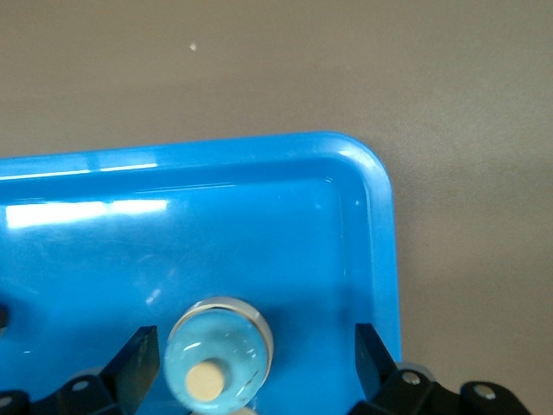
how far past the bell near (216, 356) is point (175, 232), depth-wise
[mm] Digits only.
34
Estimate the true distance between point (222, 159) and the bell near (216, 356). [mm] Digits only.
107
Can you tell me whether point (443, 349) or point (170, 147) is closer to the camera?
point (170, 147)
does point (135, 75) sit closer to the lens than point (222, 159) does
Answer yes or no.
No.
